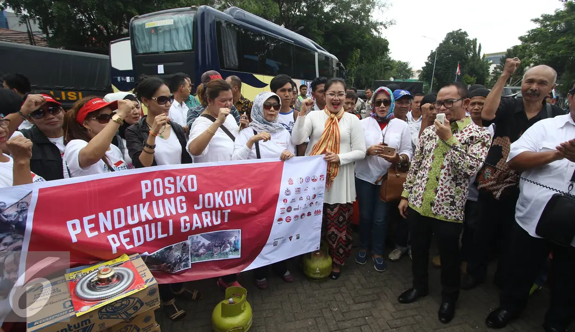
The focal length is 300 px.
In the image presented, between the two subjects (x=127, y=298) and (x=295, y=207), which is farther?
(x=295, y=207)

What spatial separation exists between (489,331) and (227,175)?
8.87 feet

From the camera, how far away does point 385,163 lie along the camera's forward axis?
3.40 m

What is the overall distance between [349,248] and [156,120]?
94.6 inches

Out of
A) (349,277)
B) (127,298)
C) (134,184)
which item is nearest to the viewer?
(127,298)

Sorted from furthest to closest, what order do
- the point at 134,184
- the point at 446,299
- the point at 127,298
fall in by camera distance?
the point at 446,299 → the point at 134,184 → the point at 127,298

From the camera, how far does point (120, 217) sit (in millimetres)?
2215

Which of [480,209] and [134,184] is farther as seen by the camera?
[480,209]

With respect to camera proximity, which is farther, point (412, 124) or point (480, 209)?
point (412, 124)

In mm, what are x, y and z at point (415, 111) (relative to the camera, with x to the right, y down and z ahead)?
(2186, -930, 5066)

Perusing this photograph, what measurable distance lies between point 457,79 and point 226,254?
46786 mm

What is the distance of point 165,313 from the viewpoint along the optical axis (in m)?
2.75

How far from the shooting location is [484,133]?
8.09 feet

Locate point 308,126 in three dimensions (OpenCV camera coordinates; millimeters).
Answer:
(221, -424, 3188)

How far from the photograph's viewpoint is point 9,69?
8.51 metres

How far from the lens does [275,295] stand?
305 centimetres

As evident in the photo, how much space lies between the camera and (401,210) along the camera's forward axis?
3.04 metres

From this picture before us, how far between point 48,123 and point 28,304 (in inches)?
59.3

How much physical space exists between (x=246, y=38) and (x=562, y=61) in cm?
2180

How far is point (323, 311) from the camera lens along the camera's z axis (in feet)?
9.24

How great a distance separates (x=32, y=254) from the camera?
1.86 m

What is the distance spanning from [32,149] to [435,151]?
11.2 ft

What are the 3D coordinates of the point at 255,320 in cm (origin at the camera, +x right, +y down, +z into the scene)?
(-29, 140, 271)
